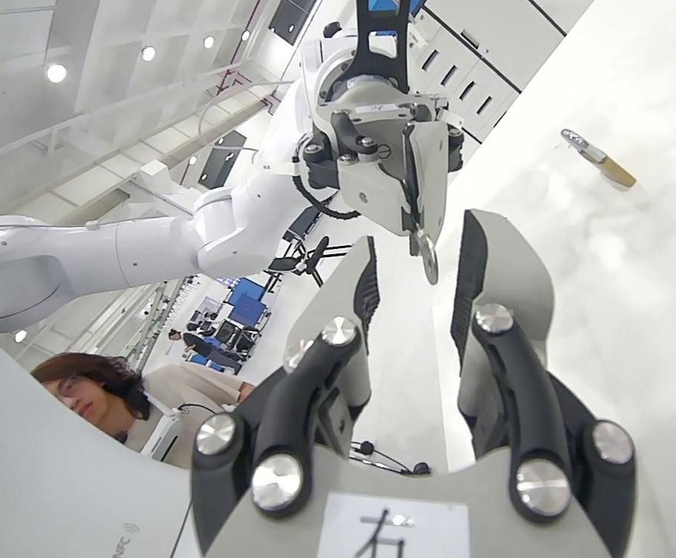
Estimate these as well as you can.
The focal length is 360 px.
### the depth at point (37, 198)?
Approximately 451.1cm.

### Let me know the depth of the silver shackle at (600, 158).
About 23.3cm.

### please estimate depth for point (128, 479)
The camera is 36.6cm from point (128, 479).

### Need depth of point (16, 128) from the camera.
Somewhere near 376.9cm.

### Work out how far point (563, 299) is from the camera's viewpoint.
26.0cm or so.

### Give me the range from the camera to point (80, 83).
Close to 407.4cm.

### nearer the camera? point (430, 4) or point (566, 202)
Point (566, 202) is closer.

